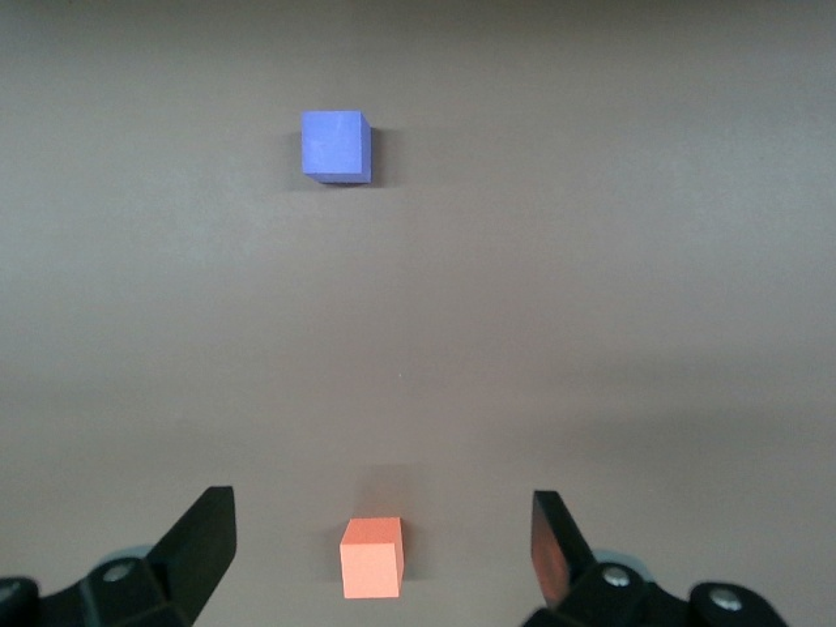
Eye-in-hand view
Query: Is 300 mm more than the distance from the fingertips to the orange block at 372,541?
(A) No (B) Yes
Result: (A)
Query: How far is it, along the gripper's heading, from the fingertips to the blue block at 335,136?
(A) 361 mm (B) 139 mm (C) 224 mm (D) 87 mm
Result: (A)
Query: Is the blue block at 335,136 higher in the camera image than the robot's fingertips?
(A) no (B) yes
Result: (B)
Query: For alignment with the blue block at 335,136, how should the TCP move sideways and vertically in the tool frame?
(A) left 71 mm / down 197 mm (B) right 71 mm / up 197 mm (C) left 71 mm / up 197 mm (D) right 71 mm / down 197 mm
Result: (C)
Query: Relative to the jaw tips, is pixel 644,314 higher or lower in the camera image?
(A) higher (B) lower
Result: (A)
